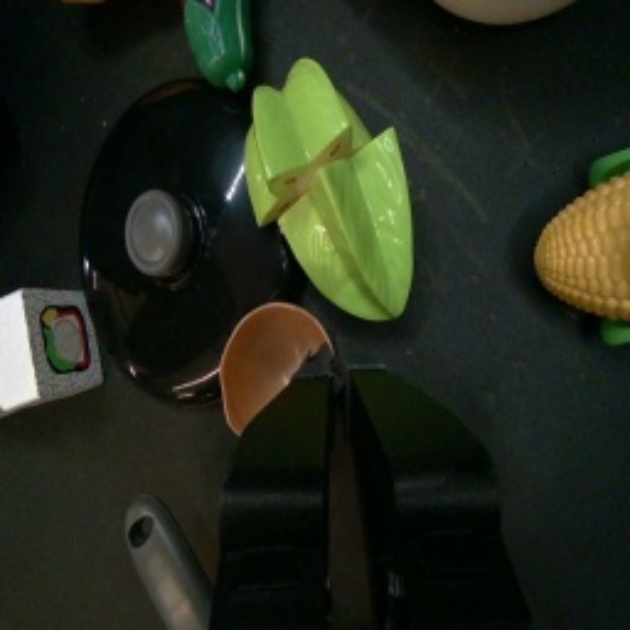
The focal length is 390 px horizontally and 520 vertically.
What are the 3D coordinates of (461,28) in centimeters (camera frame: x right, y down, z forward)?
(6.0, -8.9, 16.0)

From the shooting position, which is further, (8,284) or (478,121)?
(8,284)

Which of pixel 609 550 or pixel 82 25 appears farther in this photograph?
pixel 82 25

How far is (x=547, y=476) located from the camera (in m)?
0.148

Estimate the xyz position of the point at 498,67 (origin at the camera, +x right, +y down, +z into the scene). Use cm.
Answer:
(7.5, -7.6, 15.7)

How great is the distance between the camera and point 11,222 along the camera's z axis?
0.197 m

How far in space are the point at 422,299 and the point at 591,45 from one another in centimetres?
9.8

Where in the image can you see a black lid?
(168, 235)

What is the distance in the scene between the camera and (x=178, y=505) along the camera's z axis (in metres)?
0.169

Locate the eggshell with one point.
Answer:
(267,365)

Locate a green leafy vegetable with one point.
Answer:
[333,188]

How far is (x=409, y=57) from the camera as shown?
166 mm

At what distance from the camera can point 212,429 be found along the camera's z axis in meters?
0.166

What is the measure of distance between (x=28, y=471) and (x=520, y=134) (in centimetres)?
25.4

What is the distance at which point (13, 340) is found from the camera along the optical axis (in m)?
0.151

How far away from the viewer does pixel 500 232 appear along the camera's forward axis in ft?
0.510

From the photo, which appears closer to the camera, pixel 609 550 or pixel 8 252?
pixel 609 550

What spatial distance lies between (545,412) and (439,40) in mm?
122

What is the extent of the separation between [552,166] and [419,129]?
0.054 meters

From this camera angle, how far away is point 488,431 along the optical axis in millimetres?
153
